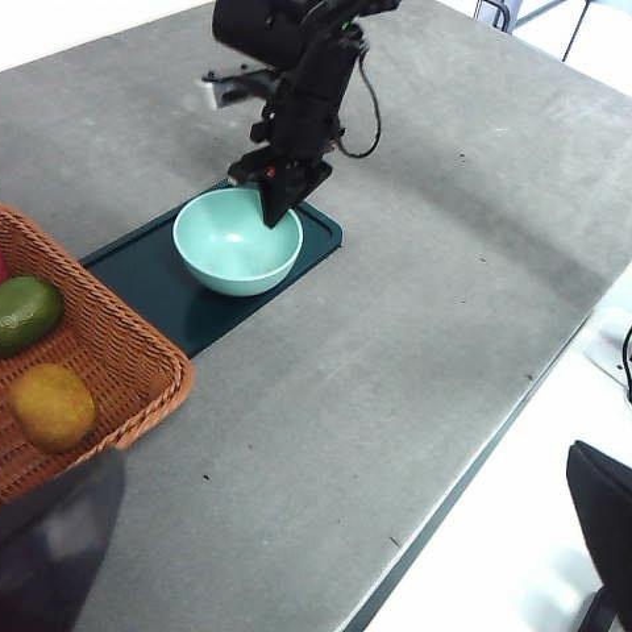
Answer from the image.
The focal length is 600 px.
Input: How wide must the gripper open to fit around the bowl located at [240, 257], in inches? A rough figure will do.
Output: about 5 inches
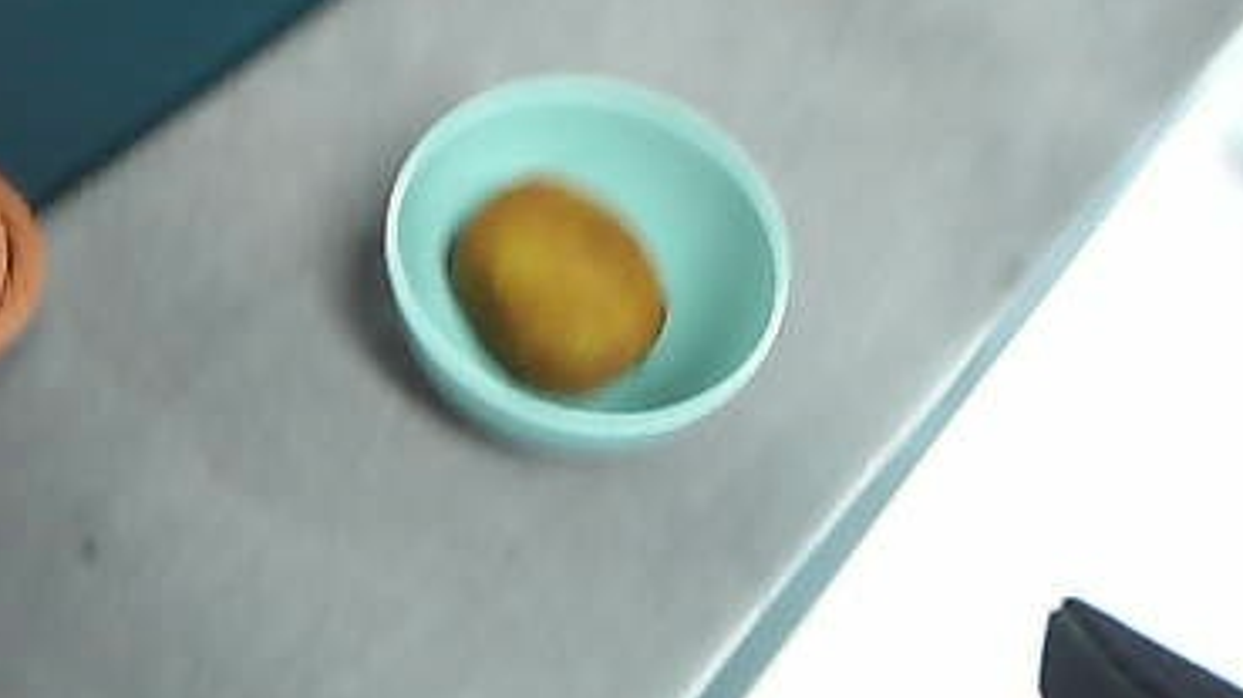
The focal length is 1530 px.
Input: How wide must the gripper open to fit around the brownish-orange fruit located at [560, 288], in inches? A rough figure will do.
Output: about 2 inches
